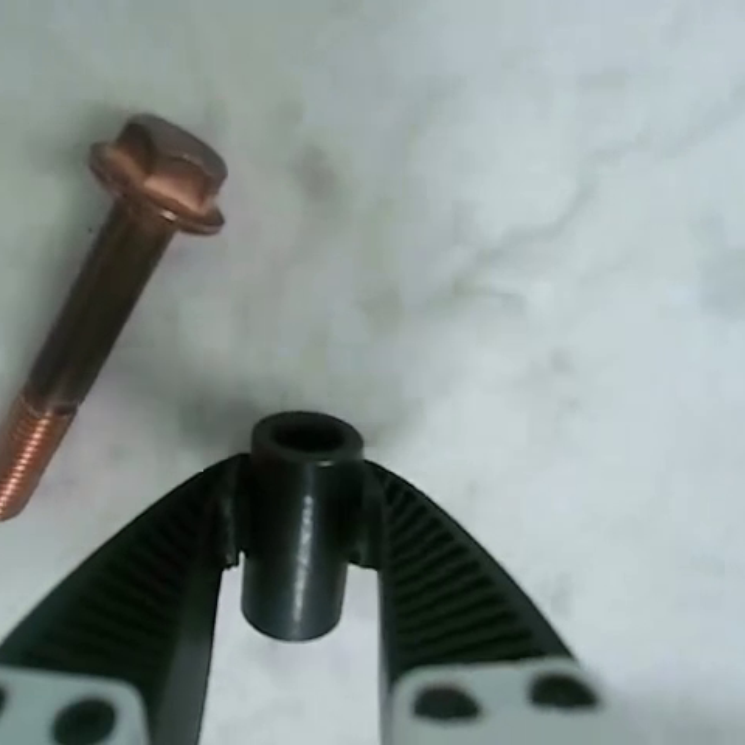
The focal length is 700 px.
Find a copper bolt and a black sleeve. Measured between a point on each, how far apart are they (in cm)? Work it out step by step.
Copper bolt: pixel (103, 311), depth ≈ 10.9 cm
Black sleeve: pixel (303, 536), depth ≈ 11.8 cm
Gap in the image plane ≈ 4.8 cm
Depth gap = 11.8 − 10.9 = 0.9 cm
Total distance = √(gap in the image plane² + depth gap²) = √(4.8² + 0.9²) = 4.9 cm
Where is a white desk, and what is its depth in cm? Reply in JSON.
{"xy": [582, 233], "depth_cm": 11.2}
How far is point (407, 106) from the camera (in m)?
0.10
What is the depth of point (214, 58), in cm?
10.1
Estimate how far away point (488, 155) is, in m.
0.11
